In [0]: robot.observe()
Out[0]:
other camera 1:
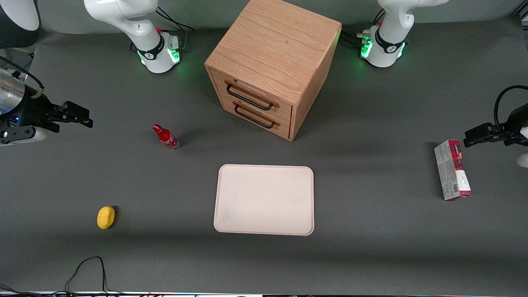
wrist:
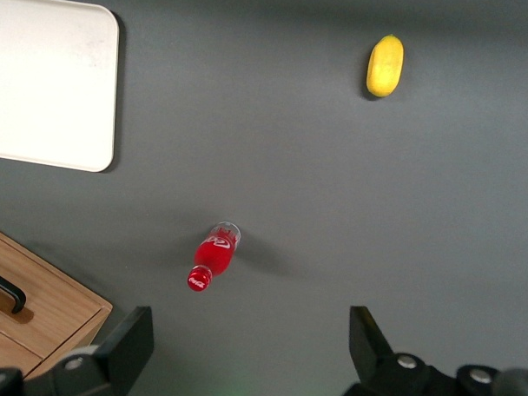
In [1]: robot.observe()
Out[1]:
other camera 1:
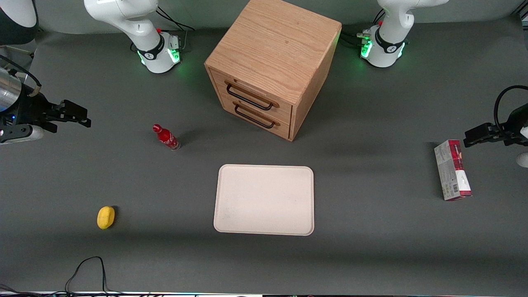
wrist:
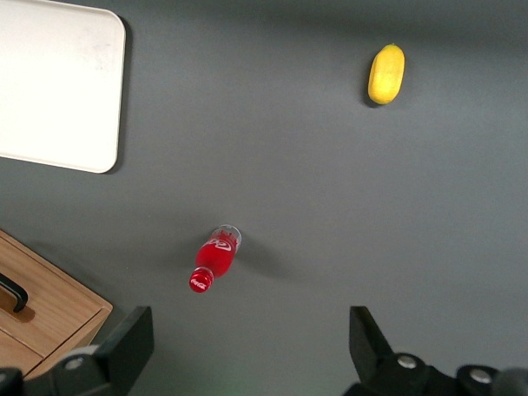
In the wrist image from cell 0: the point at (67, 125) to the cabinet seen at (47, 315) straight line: 0.322 m.
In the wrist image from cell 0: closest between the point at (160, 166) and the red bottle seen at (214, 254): The red bottle seen at (214, 254).
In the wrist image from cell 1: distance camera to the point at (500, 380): 0.085 m.
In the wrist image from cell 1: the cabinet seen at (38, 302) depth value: 0.557 m.
